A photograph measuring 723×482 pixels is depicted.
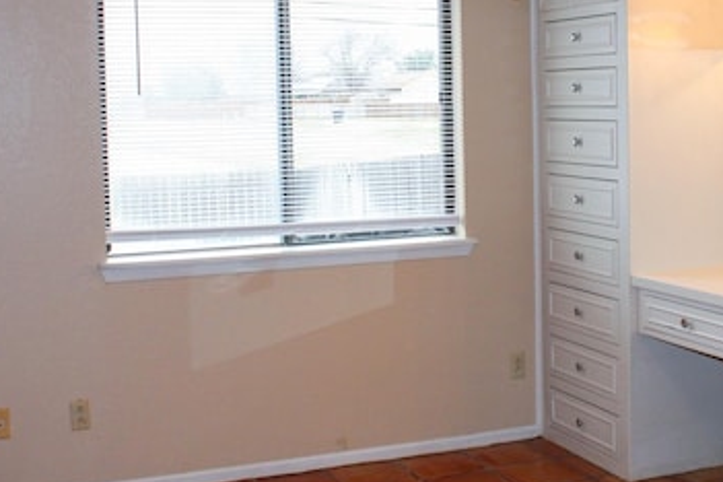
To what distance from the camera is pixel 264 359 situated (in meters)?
4.60

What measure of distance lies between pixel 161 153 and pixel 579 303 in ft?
5.85

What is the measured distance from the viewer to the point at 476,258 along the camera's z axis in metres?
4.85

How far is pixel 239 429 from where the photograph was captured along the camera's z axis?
4604 millimetres

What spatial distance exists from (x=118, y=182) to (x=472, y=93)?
4.90 feet

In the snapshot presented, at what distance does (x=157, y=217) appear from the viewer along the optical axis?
4.45 meters

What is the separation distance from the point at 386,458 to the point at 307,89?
61.3 inches

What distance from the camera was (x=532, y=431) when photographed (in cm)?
504

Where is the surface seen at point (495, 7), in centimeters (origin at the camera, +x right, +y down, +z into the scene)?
(56, -98, 476)

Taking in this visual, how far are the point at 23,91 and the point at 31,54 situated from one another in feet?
0.46

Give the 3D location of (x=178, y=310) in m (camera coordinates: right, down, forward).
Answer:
(-0.70, 0.26, 4.46)

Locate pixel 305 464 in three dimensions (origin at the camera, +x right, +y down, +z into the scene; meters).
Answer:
(-0.22, 0.90, 4.70)

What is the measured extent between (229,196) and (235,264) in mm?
272

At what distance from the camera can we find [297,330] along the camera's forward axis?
15.2 ft

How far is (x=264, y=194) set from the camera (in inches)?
181

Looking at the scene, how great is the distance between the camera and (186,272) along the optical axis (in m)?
4.44

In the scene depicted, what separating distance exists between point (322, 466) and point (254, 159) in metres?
1.28

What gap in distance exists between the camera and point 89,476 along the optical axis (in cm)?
444
